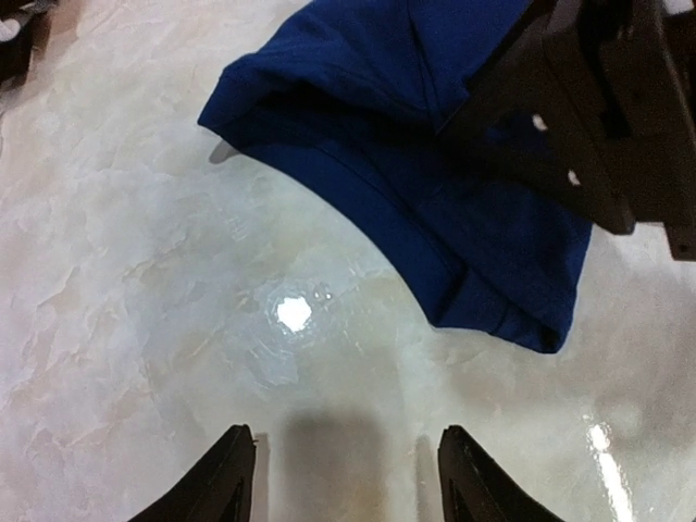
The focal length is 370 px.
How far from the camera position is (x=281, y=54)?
0.422 feet

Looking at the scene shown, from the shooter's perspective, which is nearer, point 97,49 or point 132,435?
point 132,435

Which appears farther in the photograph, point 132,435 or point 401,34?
point 401,34

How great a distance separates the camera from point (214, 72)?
17.1 centimetres

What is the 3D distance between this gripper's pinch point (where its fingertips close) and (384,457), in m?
0.04

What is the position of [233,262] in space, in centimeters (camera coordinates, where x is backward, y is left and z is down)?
(-13.9, 4.3, 0.3)

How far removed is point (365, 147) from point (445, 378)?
0.332 ft

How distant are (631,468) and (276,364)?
0.17 metres

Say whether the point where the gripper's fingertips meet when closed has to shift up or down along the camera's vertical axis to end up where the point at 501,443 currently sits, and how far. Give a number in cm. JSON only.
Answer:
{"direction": "down", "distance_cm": 2.1}

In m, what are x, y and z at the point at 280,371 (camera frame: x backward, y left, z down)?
(-0.127, 0.023, 0.042)

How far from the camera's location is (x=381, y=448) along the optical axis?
0.396 ft

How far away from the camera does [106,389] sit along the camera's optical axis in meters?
0.12

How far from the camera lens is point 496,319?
0.13m

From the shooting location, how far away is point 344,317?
13.6cm

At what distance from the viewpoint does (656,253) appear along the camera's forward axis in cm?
16.2

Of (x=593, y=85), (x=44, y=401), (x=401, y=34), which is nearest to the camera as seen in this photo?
(x=593, y=85)

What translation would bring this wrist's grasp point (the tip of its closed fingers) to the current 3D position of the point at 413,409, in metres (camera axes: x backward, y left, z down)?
(-0.034, -0.025, 0.004)

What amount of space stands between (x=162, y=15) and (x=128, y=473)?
256 mm

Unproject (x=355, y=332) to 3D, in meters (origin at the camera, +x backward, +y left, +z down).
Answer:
(-0.135, -0.004, 0.028)

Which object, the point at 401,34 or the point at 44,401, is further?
the point at 401,34

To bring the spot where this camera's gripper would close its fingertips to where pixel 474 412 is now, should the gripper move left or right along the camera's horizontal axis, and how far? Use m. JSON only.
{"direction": "right", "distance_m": 0.049}

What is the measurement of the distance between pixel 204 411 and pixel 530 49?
14.8cm

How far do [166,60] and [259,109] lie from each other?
8.1 centimetres

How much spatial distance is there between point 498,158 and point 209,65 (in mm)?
153

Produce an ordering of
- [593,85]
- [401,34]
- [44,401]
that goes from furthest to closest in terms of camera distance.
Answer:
1. [401,34]
2. [44,401]
3. [593,85]

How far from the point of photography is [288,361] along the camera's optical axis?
12.9cm

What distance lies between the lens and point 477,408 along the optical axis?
0.13 metres
